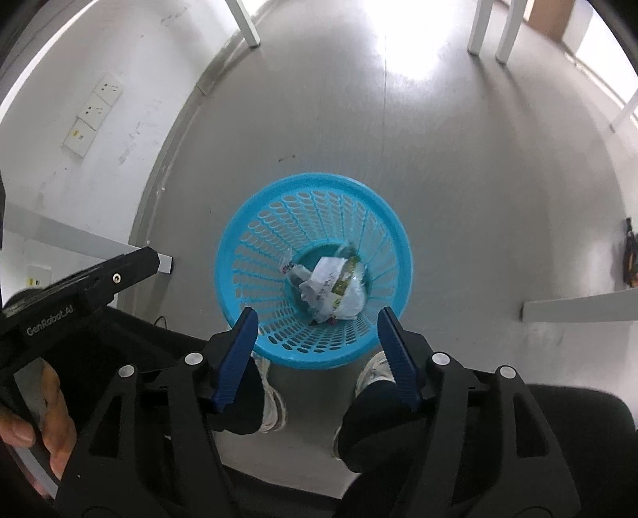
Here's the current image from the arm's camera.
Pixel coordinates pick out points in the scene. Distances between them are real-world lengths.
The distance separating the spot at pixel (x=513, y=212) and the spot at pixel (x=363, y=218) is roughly 46 cm.
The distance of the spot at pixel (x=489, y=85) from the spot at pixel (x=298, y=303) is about 99 cm.
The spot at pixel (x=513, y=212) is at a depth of 48 cm.
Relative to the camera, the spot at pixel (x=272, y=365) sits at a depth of 51 cm.
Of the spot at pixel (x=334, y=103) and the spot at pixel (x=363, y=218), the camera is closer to the spot at pixel (x=363, y=218).
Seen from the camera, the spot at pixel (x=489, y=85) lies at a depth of 57 cm.
